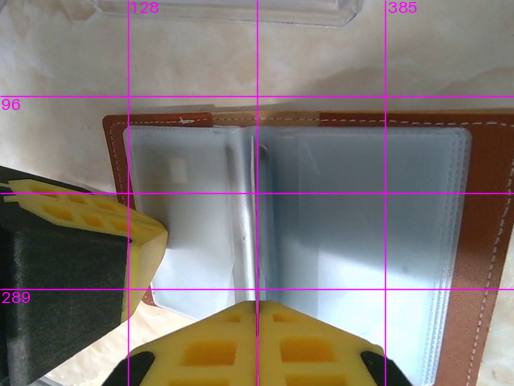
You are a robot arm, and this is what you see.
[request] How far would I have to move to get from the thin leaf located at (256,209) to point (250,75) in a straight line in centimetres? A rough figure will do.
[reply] 5 centimetres
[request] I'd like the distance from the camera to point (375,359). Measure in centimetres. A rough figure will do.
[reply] 6 centimetres
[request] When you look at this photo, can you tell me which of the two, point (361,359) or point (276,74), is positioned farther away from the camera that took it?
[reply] point (276,74)
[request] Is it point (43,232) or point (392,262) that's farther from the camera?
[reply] point (392,262)
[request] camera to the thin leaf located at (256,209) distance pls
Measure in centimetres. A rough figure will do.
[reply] 12 centimetres
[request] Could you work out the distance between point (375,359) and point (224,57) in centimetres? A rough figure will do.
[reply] 11 centimetres
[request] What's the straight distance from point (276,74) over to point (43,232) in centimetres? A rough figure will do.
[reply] 9 centimetres
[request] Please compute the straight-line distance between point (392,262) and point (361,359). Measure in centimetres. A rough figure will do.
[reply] 6 centimetres
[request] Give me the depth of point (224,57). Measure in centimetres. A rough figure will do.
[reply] 12 centimetres
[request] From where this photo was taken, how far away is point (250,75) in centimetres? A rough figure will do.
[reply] 12 centimetres
